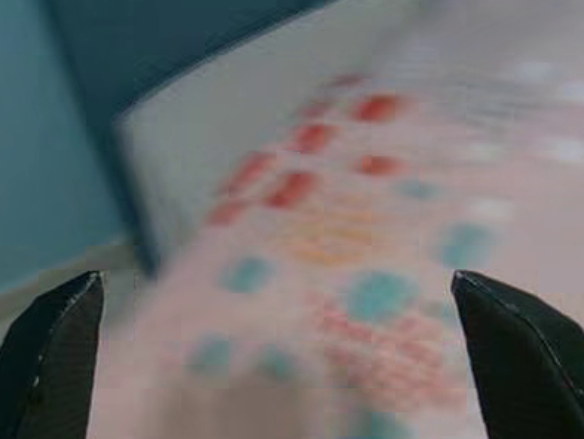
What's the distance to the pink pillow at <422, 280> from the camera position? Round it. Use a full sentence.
Judging by eye, the pink pillow at <422, 280> is 30 cm from the camera.
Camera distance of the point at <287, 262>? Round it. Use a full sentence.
Along the camera's viewing axis, the point at <287, 262> is 33 cm out.
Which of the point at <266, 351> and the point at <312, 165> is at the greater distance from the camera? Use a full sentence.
Of the point at <266, 351> and the point at <312, 165>, the one with the larger depth is the point at <312, 165>.
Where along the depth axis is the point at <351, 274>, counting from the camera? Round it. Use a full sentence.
The depth of the point at <351, 274> is 31 cm.
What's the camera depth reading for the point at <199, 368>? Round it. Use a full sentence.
The z-distance from the camera to the point at <199, 368> is 30 cm.
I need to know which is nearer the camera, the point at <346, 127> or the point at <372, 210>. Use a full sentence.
Comparing how far the point at <346, 127> and the point at <372, 210> are from the camera, the nearer is the point at <372, 210>.
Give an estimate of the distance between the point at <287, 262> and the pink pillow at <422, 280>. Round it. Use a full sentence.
The distance separating the point at <287, 262> and the pink pillow at <422, 280> is roughly 7 cm.
